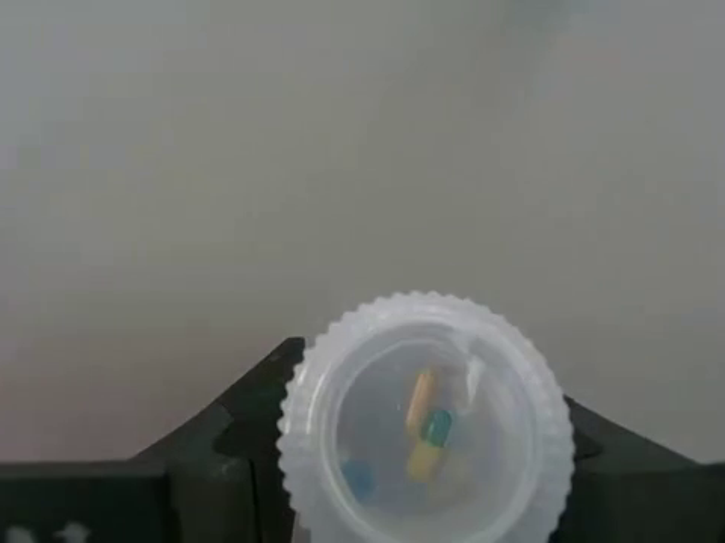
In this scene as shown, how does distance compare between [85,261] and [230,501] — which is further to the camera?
[85,261]

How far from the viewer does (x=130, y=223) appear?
11.4 cm

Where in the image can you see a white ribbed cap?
[426, 421]

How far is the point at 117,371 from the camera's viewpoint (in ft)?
0.35

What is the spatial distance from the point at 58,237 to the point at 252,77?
2.51 inches

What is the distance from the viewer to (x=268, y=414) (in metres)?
0.07

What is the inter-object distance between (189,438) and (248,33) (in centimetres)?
11.2

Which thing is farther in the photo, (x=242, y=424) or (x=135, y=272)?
(x=135, y=272)

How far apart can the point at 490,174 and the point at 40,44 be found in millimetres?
123

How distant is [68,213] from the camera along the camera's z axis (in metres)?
0.11

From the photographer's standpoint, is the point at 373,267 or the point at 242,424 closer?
the point at 242,424

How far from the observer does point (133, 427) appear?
0.343 feet

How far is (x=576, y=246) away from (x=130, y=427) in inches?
4.76

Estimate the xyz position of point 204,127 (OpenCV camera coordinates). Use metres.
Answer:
(-0.041, -0.037, 0.124)

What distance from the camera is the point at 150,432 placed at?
105 mm

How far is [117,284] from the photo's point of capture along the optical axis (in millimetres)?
111

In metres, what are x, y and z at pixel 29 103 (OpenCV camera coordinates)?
(-0.083, -0.042, 0.116)

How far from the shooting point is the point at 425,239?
0.420ft
